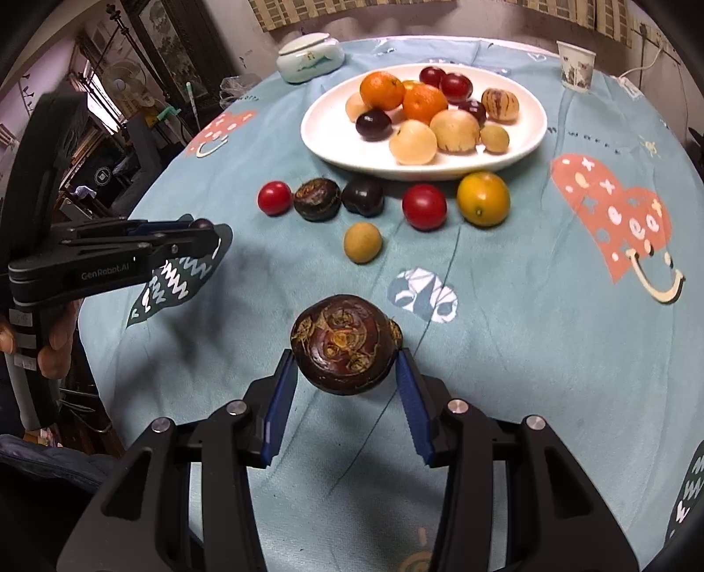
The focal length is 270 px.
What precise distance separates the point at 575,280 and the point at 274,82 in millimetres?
624

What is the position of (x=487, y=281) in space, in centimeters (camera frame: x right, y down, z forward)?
(8.7, -0.4, 15.4)

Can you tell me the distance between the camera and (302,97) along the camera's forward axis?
355mm

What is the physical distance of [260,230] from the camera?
0.228 metres

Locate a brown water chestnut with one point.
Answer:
(345, 344)

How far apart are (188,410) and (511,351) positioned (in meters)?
0.226

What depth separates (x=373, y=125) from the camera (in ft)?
0.723

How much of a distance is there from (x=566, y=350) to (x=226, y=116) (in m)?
0.597

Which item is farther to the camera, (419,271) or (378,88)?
(378,88)

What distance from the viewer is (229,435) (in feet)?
0.199

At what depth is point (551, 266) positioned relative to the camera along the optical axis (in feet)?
0.471

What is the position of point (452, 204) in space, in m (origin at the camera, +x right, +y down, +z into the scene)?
(0.077, -0.062, 0.184)

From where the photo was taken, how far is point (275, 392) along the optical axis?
0.085 metres

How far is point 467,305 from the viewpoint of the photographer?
151mm

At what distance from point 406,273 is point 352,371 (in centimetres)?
9.1

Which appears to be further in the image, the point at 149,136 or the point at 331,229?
the point at 149,136

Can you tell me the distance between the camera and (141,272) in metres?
0.100

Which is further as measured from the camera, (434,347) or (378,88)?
(378,88)
